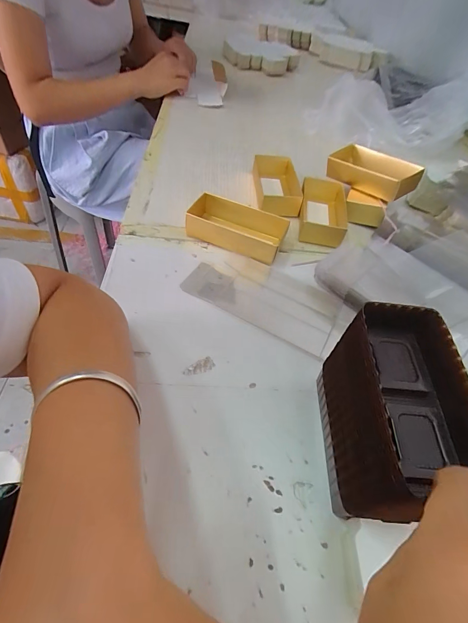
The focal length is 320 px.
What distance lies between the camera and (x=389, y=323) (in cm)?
22.0

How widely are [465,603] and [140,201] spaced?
1.480 feet

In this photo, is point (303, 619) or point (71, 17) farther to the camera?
point (71, 17)

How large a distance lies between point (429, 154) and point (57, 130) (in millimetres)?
812

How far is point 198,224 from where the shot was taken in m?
0.39

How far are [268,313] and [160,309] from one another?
0.362 ft

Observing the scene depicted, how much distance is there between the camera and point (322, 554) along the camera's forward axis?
8.44 inches

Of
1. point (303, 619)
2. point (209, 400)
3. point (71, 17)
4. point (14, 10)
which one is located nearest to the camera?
point (303, 619)

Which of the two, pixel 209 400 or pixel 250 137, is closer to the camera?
pixel 209 400

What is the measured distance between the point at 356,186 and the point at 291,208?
0.339ft

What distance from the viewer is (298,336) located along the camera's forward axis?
32.1 centimetres

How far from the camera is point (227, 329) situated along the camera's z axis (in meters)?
0.32

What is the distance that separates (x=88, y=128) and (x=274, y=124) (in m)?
0.46

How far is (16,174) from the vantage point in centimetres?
133.3

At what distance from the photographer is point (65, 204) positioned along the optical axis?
937mm

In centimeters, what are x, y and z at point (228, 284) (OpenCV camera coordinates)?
(-0.6, -3.0, 35.7)

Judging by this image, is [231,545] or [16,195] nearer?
[231,545]

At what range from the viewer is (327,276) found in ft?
1.16

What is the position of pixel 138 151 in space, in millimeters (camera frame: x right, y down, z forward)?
(-230, -386, 776)

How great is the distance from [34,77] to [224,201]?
52.0cm

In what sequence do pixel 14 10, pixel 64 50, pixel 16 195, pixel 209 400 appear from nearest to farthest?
pixel 209 400
pixel 14 10
pixel 64 50
pixel 16 195

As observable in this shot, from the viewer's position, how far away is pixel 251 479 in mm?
238

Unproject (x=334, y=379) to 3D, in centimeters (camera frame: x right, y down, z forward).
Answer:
(7.7, 5.2, 24.8)
